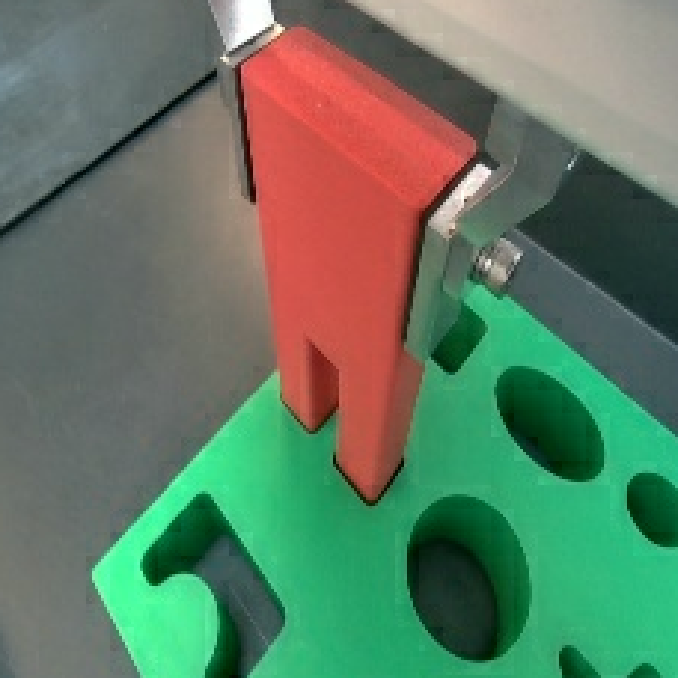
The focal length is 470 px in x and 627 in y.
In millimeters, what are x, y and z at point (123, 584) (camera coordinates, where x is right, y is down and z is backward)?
(-95, 81, -198)

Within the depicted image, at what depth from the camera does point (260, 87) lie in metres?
0.12

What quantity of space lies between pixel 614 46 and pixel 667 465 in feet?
0.69

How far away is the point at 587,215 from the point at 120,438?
1.060 ft

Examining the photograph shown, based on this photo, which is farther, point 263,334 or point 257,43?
point 263,334

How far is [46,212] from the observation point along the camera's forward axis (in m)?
0.37

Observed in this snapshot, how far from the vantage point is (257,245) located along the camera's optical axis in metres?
0.35

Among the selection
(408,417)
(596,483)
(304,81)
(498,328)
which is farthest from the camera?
(498,328)

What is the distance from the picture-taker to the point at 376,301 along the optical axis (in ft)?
0.43

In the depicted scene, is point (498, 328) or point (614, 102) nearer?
point (614, 102)

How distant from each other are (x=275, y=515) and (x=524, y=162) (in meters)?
0.16

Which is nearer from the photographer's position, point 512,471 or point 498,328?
point 512,471

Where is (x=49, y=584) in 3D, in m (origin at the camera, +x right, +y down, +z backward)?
(-0.159, 0.101, -0.244)

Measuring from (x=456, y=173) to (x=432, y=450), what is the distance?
13.9 centimetres

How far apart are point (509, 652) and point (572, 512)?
5.7 centimetres

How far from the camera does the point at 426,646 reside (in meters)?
0.19

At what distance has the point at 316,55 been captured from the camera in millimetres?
125

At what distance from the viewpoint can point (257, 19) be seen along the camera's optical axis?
0.13 meters

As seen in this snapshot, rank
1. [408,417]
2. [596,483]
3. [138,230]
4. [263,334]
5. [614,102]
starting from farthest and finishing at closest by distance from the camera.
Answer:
1. [138,230]
2. [263,334]
3. [596,483]
4. [408,417]
5. [614,102]

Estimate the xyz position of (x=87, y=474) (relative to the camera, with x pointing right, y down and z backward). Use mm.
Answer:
(-152, 62, -272)

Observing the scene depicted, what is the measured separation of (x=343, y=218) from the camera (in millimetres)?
124

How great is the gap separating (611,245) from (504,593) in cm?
19.2

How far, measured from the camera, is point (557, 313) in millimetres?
323
